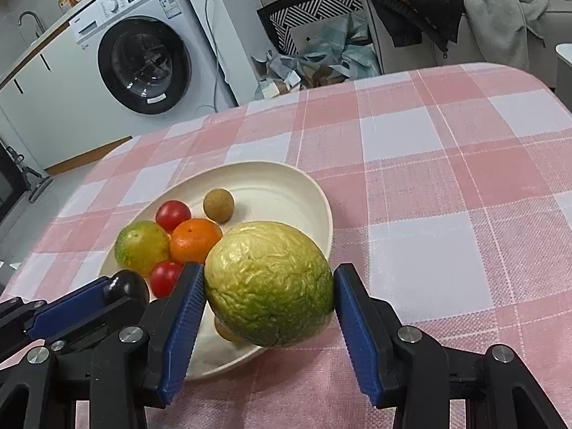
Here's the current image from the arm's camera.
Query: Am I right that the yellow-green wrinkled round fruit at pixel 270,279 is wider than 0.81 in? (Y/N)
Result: Y
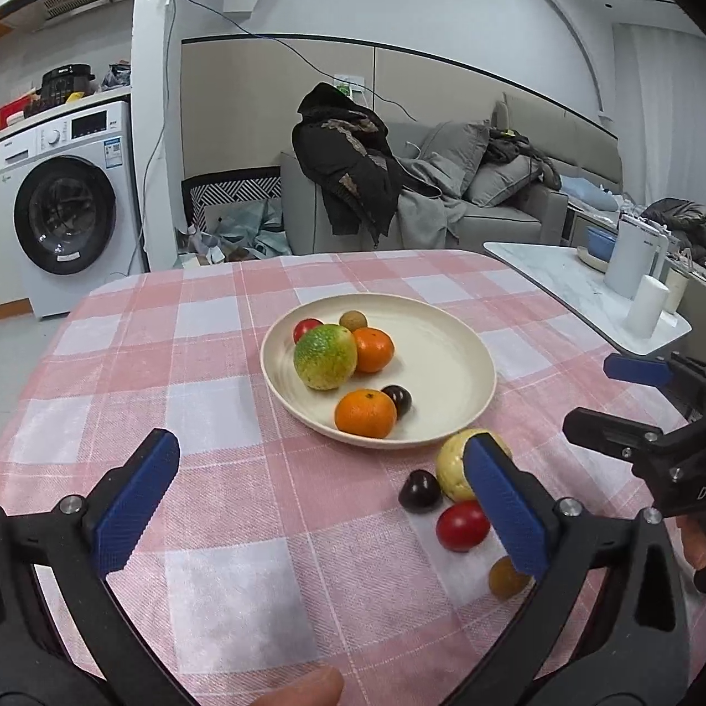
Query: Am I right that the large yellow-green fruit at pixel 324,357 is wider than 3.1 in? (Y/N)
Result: N
